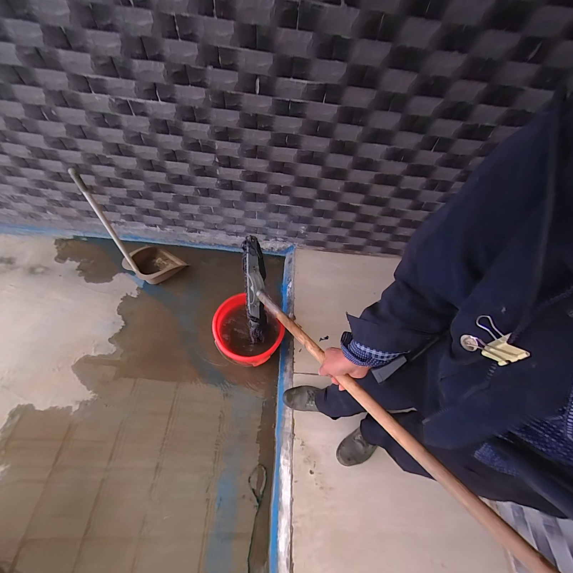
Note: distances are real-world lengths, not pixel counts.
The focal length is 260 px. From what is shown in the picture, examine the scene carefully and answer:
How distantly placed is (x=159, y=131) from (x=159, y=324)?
0.873 metres

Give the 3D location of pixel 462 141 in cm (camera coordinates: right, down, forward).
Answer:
(73.3, -60.5, 106.4)

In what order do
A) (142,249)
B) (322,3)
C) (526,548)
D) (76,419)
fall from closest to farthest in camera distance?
(526,548) → (322,3) → (76,419) → (142,249)

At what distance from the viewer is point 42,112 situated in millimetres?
986

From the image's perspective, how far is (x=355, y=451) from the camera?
1043 mm

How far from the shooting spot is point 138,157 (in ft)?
3.701

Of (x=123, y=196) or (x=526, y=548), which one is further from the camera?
(x=123, y=196)

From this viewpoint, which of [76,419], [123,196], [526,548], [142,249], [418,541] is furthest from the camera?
[142,249]

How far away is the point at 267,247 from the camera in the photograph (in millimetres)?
1654

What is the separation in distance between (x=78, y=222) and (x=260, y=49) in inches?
55.60

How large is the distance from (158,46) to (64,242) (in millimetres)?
1330

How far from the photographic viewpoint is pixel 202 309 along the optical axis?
4.648 ft

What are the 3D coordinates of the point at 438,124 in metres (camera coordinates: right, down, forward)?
(0.601, -0.642, 1.009)

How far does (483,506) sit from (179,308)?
1.365m

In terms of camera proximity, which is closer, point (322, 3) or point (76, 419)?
point (322, 3)

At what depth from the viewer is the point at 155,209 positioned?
55.18 inches

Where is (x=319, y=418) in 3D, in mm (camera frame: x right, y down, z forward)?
(150, 592, 1146)

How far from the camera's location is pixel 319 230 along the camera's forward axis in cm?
153.1

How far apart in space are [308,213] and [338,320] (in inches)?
24.24

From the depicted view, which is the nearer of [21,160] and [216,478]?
[216,478]

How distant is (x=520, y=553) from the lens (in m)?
0.352

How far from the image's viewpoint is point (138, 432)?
1.122 metres

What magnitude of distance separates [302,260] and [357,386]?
1.111m
